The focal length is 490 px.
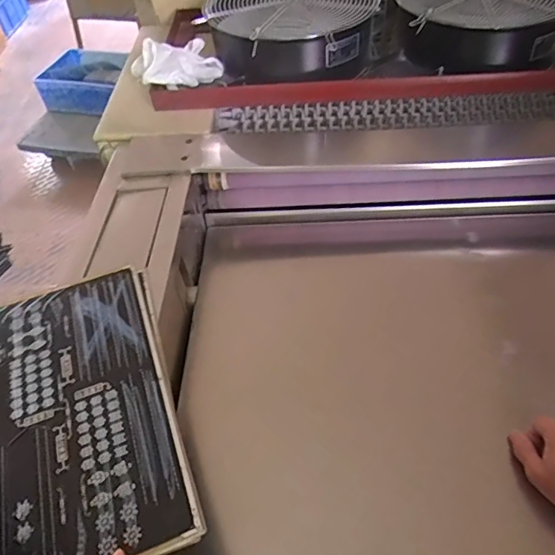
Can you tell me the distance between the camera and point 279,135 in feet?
3.192

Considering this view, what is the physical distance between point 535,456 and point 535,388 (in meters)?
0.254

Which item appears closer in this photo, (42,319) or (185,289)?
(42,319)

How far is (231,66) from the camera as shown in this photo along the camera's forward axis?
95.7 centimetres

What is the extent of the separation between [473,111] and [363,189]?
1.112 ft

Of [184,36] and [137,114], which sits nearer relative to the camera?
[137,114]

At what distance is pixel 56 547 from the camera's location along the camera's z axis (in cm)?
42.6

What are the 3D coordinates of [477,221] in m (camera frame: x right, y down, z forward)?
(0.354, -0.099, 0.847)

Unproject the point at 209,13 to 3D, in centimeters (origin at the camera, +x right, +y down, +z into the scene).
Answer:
(-13.0, -50.4, 92.5)

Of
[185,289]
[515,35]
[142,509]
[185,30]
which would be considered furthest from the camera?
[185,30]

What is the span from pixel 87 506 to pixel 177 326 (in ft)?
0.825

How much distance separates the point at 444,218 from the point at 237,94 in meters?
0.499

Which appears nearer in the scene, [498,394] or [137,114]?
[498,394]

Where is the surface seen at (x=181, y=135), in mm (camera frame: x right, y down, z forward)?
(-162, -240, 828)

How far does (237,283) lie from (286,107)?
0.385m

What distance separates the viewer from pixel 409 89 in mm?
941

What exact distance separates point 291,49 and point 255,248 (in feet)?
1.246

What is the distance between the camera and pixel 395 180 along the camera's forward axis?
2.640 feet

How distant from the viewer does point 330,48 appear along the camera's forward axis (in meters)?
0.838

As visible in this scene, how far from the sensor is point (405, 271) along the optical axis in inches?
33.93

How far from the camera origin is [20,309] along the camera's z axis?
60.7 cm

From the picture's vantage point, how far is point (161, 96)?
929 mm

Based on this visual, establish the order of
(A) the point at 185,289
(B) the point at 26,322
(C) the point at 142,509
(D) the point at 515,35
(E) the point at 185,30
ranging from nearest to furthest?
(C) the point at 142,509
(B) the point at 26,322
(A) the point at 185,289
(D) the point at 515,35
(E) the point at 185,30
